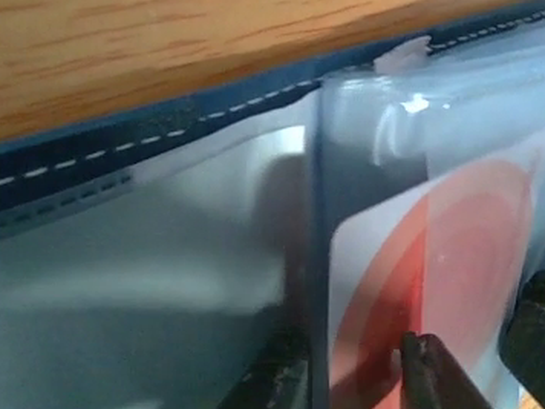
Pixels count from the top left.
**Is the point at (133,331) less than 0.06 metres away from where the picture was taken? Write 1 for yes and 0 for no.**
0

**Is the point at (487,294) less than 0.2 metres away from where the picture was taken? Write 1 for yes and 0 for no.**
1

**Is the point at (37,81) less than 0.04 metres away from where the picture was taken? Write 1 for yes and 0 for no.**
0

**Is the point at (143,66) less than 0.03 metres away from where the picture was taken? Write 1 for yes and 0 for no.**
0

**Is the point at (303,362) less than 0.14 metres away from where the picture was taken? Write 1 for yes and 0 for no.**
1

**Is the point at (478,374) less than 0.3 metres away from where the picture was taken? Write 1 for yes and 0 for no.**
1

